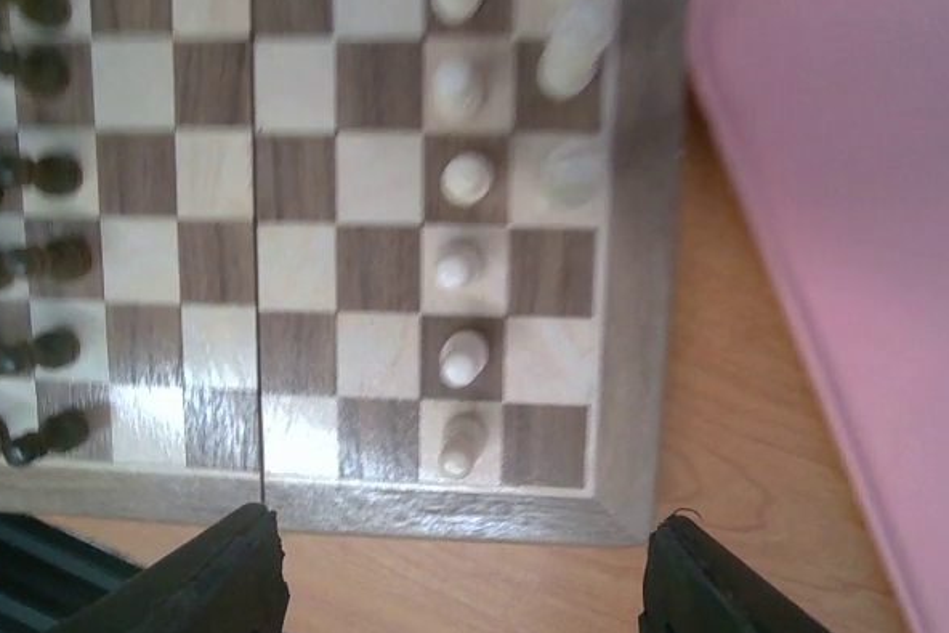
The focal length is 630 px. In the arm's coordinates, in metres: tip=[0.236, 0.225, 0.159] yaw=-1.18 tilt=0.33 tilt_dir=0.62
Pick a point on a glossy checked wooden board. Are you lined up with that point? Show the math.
Glossy checked wooden board: pixel (262, 316)
Where the gripper would land: (500, 373)
Error right in the image ~ -0.085 m
Error up in the image ~ 0.019 m
Image right, in the arm's axes = (cos(yaw), sin(yaw)) = (cos(-1.18), sin(-1.18)) = (0.381, -0.925)
Image up, in the arm's axes = (-sin(yaw), cos(yaw)) = (0.925, 0.381)
Move = error right * image right + error up * image up = -0.085 * (0.381, -0.925) + 0.019 * (0.925, 0.381) = (-0.015, 0.086) m
Target = tip + move = (0.236, 0.225) + (-0.015, 0.086) = (0.221, 0.311) m
Distance to move = sqrt((-0.015)**2 + 0.086**2) = 0.087 m
Lined up (within 0.02 m)? 0.087 >= 0.02, so no
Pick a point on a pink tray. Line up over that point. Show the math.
Pink tray: pixel (832, 48)
Where the gripper would land: (500, 373)
Error right in the image ~ 0.114 m
Error up in the image ~ 0.114 m
Image right, in the arm's axes = (cos(yaw), sin(yaw)) = (cos(-1.18), sin(-1.18)) = (0.381, -0.925)
Image up, in the arm's axes = (-sin(yaw), cos(yaw)) = (0.925, 0.381)
Move = error right * image right + error up * image up = 0.114 * (0.381, -0.925) + 0.114 * (0.925, 0.381) = (0.149, -0.062) m
Target = tip + move = (0.236, 0.225) + (0.149, -0.062) = (0.385, 0.163) m
Distance to move = sqrt(0.149**2 + (-0.062)**2) = 0.161 m
Lined up already (within 0.02 m)? 0.161 >= 0.02, so no
